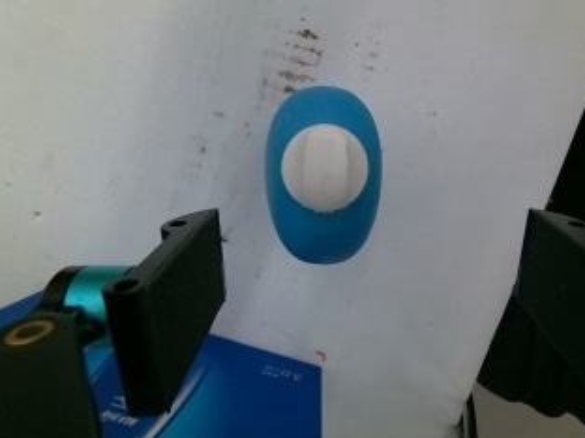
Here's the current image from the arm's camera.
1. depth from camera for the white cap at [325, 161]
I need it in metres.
Estimated at 0.15 metres.
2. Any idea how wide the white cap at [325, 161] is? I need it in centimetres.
Just about 3 centimetres.
